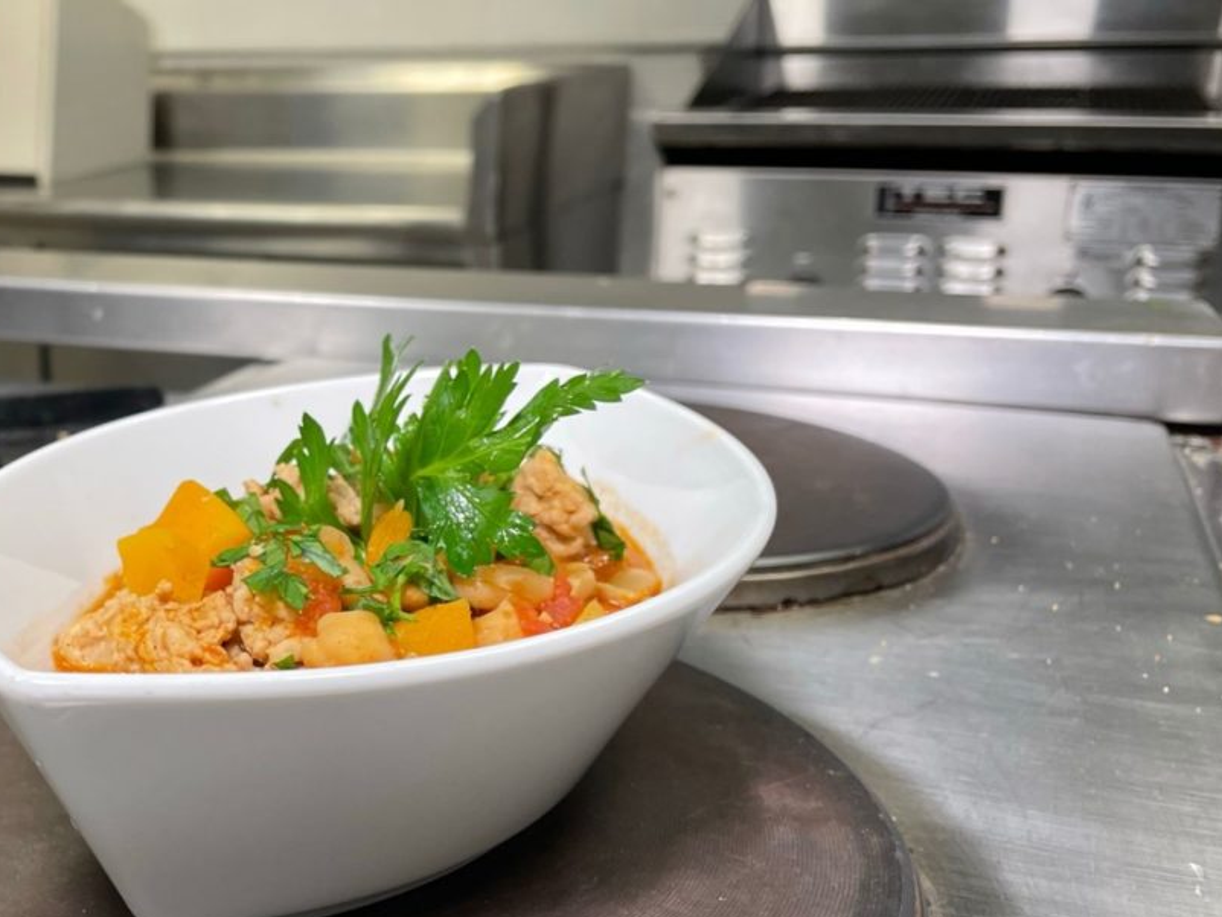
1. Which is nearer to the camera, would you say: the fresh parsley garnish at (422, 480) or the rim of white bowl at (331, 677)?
rim of white bowl
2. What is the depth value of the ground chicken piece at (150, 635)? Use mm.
493
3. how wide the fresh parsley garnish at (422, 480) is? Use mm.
65
